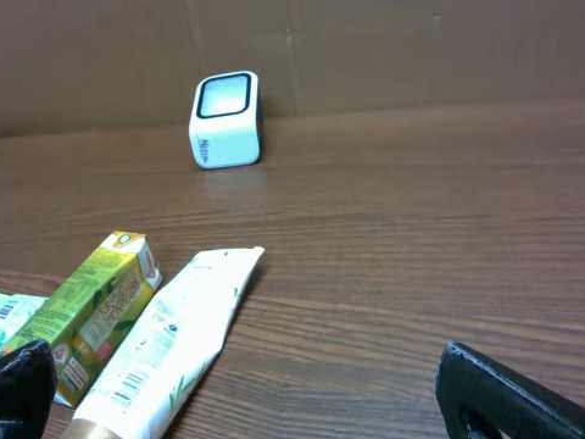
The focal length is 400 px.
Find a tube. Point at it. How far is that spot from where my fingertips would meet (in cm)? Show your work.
Where the fingertips would meet: at (243, 363), depth ~ 9.5 cm
Tube: at (170, 348), depth ~ 27.2 cm
Ahead = object depth - fingertip depth = 27.2 - 9.5 = 17.7 cm
Right of the fingertips ~ -5.1 cm
Down from the fingertips ~ 5.5 cm
Distance = sqrt(ahead**2 + right**2 + down**2) = sqrt(17.7**2 + (-5.1)**2 + 5.5**2) = 19.2 cm
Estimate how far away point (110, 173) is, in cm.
60.0
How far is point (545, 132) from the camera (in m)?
0.453
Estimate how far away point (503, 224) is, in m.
0.345
